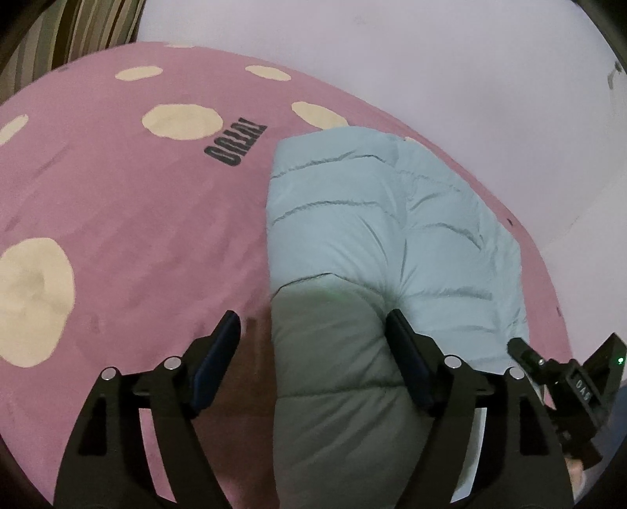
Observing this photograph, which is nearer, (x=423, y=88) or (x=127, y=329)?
(x=127, y=329)

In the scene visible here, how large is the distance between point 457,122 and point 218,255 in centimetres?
74.3

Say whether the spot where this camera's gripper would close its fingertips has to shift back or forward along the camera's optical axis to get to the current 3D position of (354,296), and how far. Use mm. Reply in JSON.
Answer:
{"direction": "back", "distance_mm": 27}

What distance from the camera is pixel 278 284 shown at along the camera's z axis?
4.42 inches

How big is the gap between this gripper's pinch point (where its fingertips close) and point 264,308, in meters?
0.04

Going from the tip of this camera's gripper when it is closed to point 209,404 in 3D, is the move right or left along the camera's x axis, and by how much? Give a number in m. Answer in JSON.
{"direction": "left", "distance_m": 0.036}

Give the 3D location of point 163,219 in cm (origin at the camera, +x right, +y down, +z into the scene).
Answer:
(-11.2, -2.7, 15.3)

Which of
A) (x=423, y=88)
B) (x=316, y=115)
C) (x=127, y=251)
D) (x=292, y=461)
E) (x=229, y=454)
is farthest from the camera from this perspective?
(x=423, y=88)

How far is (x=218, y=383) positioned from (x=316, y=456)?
1.78 inches

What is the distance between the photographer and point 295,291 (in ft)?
0.35

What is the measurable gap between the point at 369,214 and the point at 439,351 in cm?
7.9

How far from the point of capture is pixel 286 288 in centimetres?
10.9

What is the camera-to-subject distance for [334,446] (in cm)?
6.4

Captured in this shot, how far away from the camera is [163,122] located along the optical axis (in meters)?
0.21

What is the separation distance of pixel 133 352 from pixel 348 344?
11.5 centimetres

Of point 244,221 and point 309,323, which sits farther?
point 244,221

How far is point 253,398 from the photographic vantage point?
11.7 cm

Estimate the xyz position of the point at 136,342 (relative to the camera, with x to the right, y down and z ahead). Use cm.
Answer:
(-9.9, 4.8, 10.2)

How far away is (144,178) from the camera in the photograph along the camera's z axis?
16.3 centimetres

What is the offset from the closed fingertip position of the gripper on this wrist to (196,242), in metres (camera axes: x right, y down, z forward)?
(-0.082, -0.044, 0.026)

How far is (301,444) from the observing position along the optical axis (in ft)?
0.22

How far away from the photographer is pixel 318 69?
0.55 meters

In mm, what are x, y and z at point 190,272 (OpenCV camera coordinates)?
(-80, 11, 143)

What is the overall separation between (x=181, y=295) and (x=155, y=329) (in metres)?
0.03

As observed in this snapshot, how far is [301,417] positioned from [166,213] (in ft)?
0.54

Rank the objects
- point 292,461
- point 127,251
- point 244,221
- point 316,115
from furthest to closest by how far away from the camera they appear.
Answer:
point 316,115 > point 244,221 > point 127,251 > point 292,461

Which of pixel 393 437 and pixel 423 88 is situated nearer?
pixel 393 437
